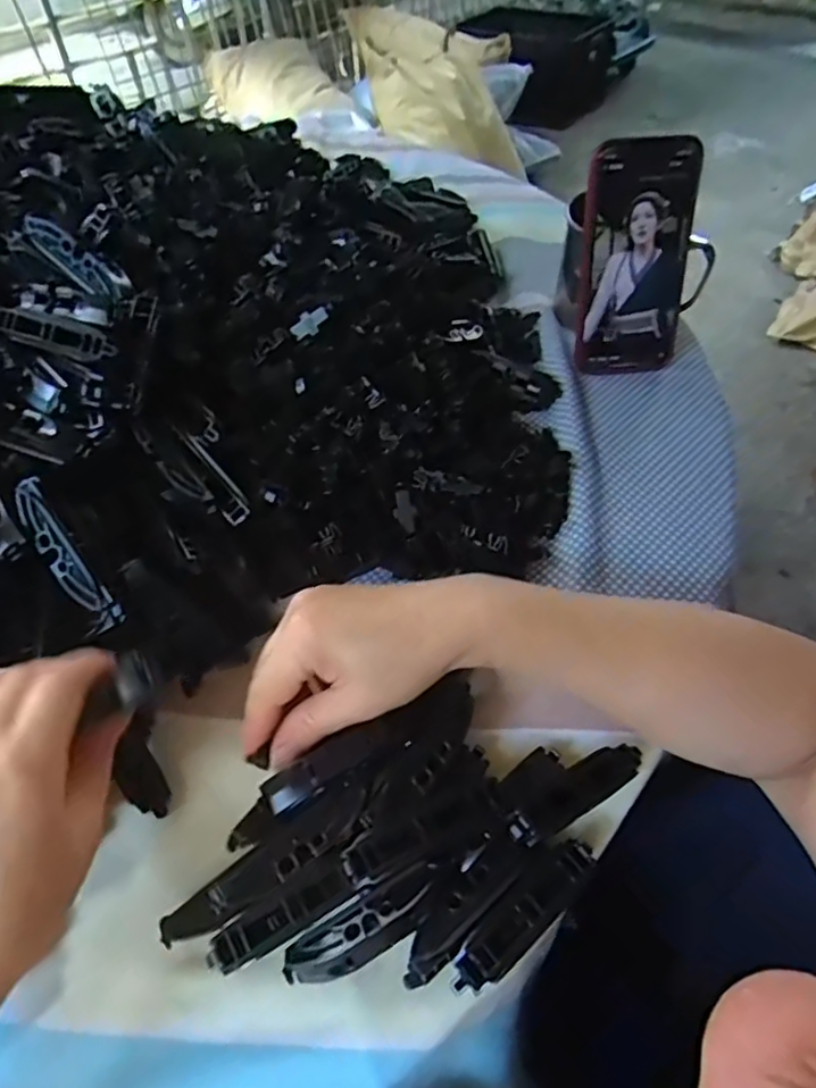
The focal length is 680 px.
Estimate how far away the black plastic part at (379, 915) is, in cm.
28.2
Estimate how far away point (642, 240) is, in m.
0.485
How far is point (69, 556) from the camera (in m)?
0.333
